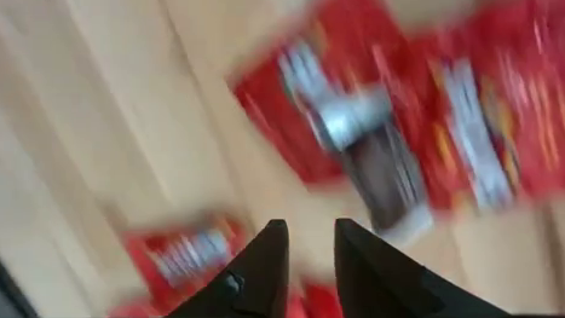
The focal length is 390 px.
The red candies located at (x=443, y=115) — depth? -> Looks like 15.9 cm.
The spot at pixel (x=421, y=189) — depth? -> Looks like 17.2 cm.
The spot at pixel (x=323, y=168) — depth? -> Looks like 17.9 cm.
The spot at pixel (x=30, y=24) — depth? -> Looks like 19.5 cm.
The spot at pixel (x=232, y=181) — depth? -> Looks like 20.0 cm.
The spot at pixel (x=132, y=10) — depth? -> Looks like 18.1 cm.
